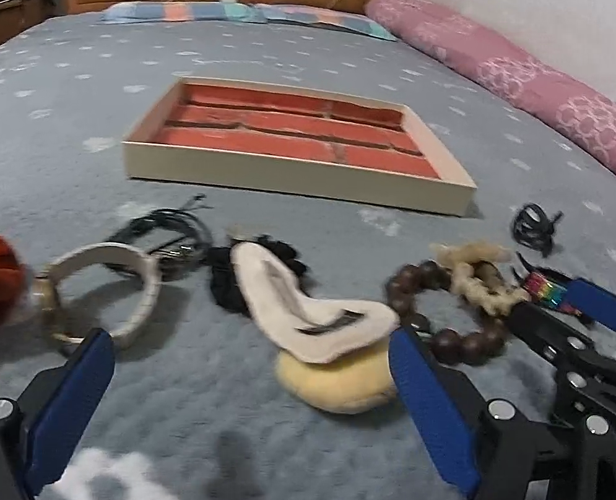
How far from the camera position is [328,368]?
6.10 inches

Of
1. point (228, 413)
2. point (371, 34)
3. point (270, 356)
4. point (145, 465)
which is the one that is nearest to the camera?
point (145, 465)

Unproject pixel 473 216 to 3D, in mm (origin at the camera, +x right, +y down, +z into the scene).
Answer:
(170, -32, 363)

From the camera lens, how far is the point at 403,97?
0.677 m

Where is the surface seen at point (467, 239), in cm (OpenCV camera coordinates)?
(14.6, -0.8, 32.8)

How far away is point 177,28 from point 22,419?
4.397ft

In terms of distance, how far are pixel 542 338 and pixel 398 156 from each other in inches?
12.85

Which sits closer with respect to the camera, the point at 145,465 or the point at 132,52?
the point at 145,465

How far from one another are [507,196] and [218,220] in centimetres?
34.2

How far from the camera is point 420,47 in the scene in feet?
4.498

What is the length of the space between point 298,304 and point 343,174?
15.5 cm

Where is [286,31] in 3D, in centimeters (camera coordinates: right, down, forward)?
(-5.4, -80.1, 124.4)

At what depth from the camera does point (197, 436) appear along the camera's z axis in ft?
0.487

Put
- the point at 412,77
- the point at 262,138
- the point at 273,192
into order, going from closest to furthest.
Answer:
1. the point at 273,192
2. the point at 262,138
3. the point at 412,77

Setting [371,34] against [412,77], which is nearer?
[412,77]

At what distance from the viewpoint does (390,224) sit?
0.324 meters

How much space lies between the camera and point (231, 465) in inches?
5.59

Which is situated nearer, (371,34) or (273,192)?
(273,192)

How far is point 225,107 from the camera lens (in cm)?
47.2

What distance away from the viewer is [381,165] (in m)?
0.408

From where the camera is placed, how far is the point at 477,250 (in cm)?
25.1

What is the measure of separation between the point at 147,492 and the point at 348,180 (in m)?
0.275

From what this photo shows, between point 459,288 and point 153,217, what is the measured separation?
8.69 inches
